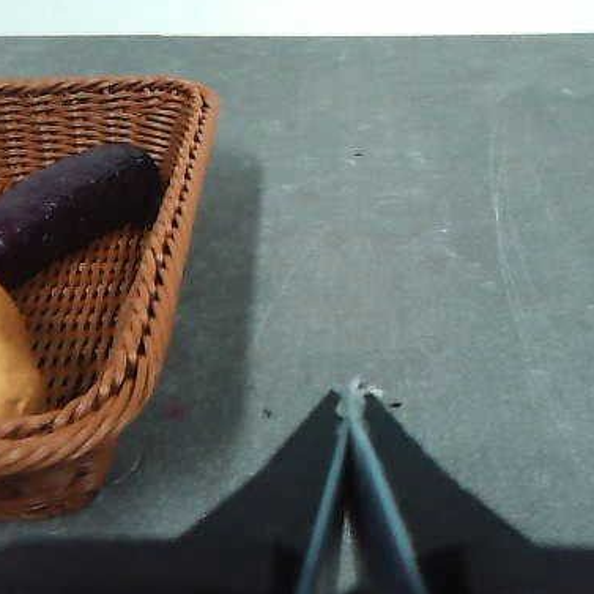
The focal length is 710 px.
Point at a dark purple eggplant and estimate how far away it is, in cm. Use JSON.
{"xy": [104, 188], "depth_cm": 35.2}
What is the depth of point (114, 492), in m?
0.26
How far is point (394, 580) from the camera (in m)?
0.08
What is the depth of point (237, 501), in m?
0.09
